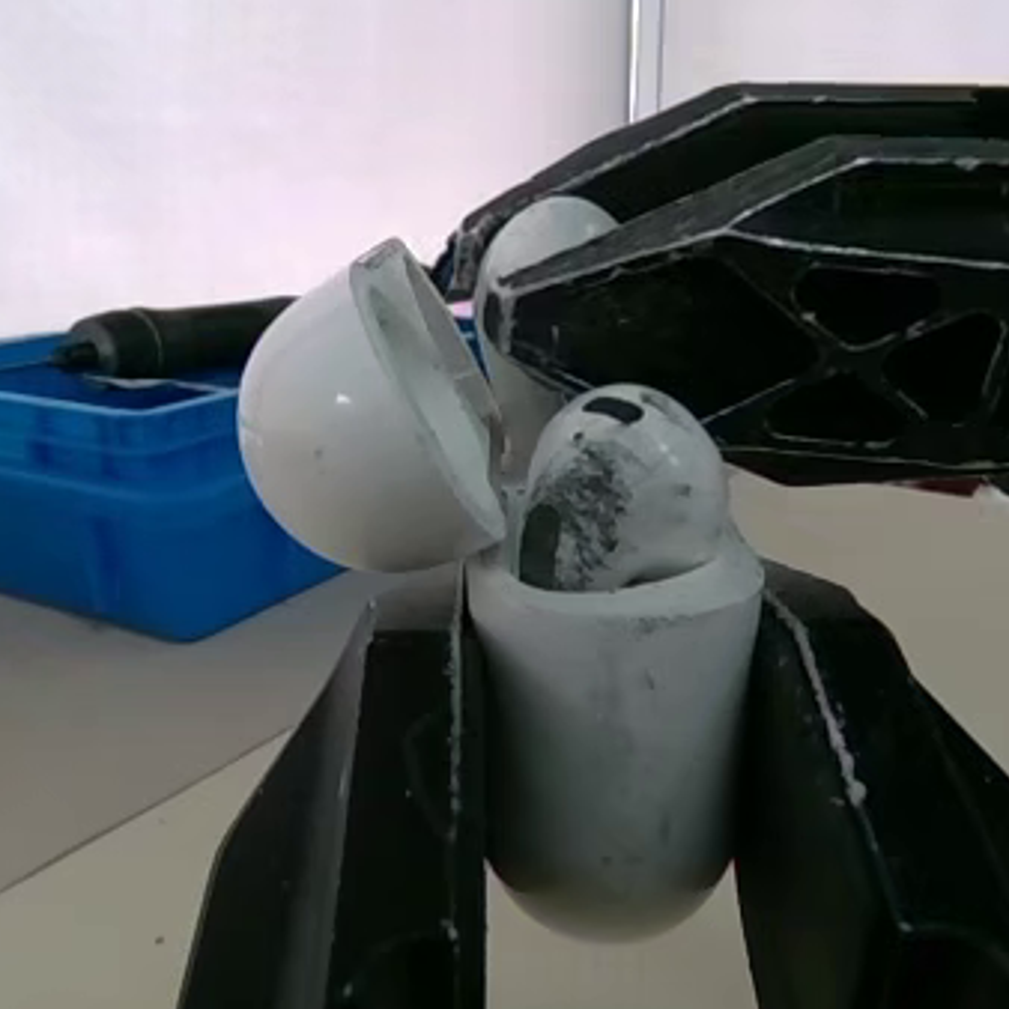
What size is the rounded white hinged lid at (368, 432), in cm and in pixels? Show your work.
True span ≈ 1.9 cm
Opposite edges: (302, 300), (434, 564)
Span in pixels = √((434 - 302)² + (564 - 300)²) = 295 px
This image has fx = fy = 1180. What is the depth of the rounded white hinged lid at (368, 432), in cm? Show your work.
Distance from the camera = focal length · true span / span in pixels = 1180 · 1.9 / 295 = 7.6 cm
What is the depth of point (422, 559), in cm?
7.6
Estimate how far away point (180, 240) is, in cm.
90.7
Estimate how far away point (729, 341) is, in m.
0.091
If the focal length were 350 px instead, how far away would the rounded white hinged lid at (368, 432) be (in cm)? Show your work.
Distance from the camera = focal length · true span / span in pixels = 350 · 1.9 / 295 = 2.3 cm
